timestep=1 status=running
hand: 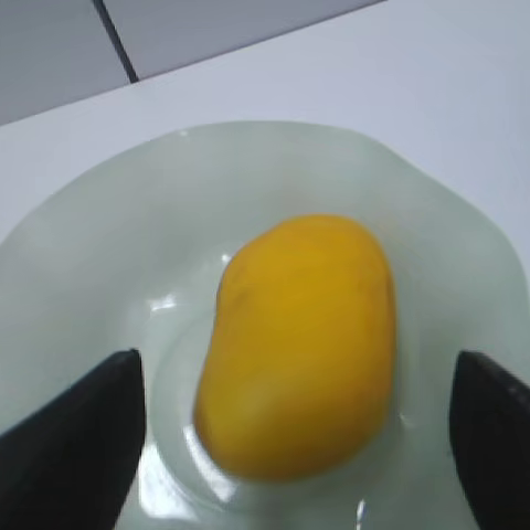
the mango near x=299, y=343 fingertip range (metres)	0.059
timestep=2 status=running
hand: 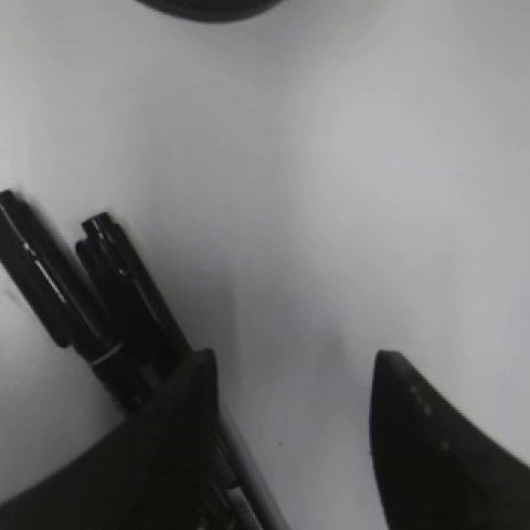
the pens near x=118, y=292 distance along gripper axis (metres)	0.036
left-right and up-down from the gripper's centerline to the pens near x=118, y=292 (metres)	left 0.048, up 0.010
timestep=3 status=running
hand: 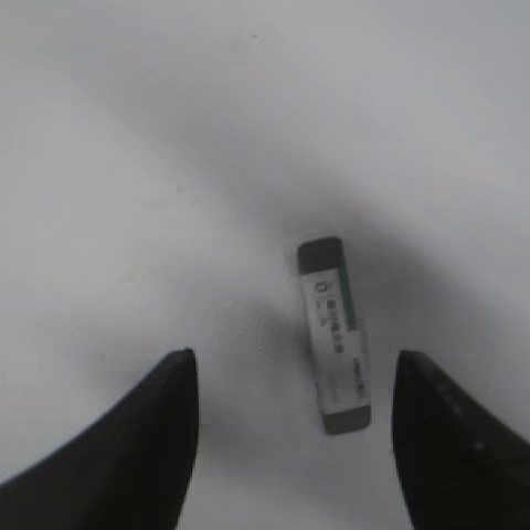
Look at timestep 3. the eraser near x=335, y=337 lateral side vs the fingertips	right
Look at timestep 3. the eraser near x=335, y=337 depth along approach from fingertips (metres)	0.054
